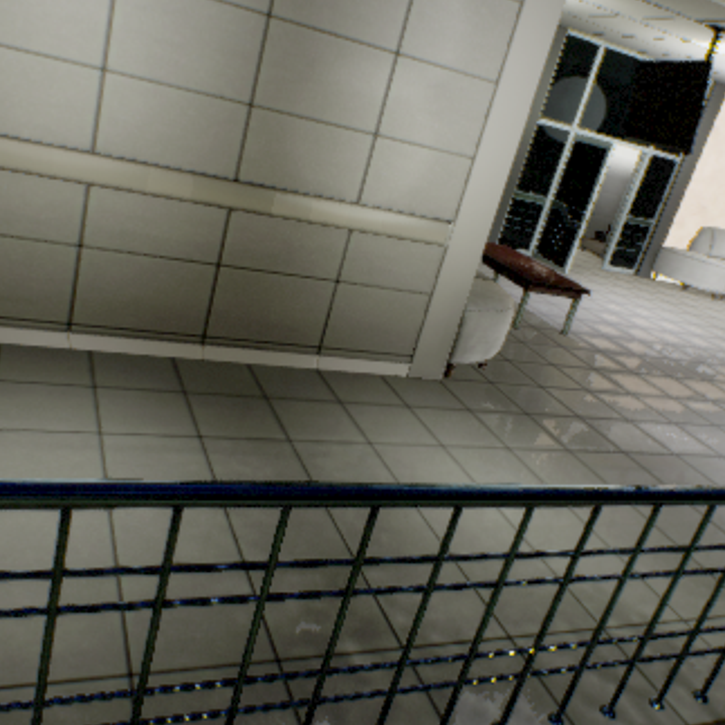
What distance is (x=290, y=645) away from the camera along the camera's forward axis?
261 cm

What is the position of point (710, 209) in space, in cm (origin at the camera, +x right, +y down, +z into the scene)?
(603, -267, 1257)

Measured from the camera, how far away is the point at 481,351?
18.2 ft

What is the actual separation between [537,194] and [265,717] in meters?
10.1

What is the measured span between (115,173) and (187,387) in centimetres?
128

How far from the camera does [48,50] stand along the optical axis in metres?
3.60

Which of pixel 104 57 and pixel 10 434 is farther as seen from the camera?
pixel 104 57

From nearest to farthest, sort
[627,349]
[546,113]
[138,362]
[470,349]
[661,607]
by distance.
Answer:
[661,607]
[138,362]
[470,349]
[627,349]
[546,113]

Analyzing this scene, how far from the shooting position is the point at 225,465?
357 cm

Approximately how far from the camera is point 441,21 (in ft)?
14.1

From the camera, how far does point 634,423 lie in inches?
225

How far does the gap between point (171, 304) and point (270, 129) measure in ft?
4.02

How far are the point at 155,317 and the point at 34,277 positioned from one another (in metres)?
0.73

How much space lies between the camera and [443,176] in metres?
4.75

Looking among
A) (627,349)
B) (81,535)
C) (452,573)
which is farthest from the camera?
(627,349)

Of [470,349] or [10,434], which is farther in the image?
[470,349]

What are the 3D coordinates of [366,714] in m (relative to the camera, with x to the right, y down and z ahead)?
(0.01, 1.17, 2.42)

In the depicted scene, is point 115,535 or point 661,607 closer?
point 661,607

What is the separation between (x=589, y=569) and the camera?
11.8ft

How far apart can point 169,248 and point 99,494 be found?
2.98 meters

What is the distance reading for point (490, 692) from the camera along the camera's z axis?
2667mm

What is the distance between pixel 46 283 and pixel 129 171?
820mm

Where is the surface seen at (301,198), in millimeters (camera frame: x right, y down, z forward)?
(-378, -1016, 4398)
